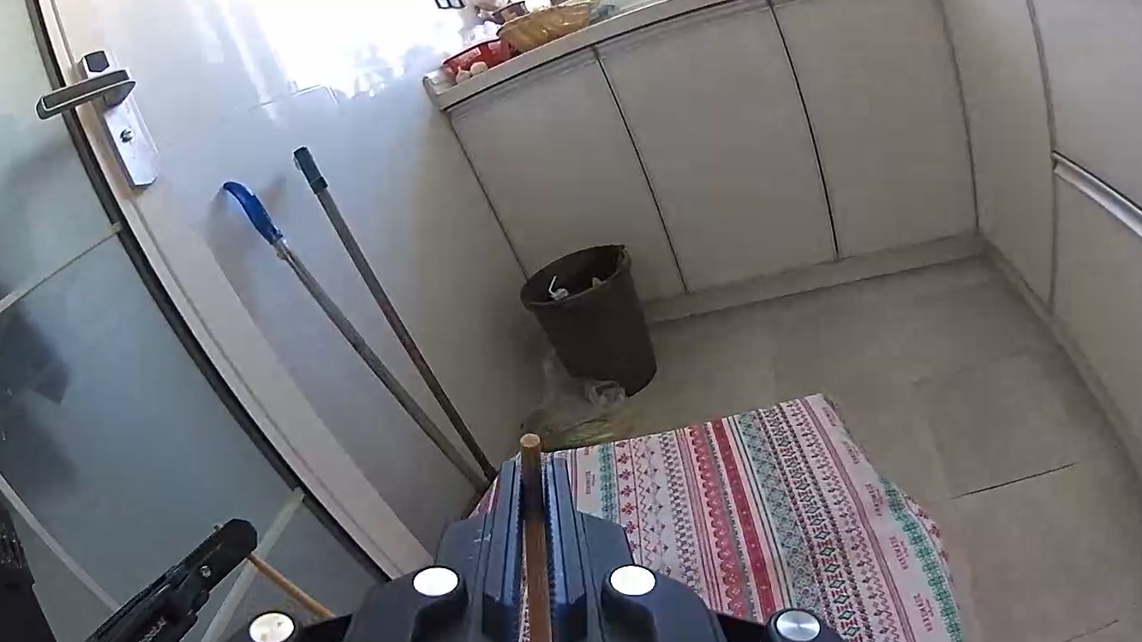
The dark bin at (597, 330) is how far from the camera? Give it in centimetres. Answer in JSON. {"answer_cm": 110.7}
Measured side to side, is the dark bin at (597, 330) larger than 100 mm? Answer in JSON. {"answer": true}
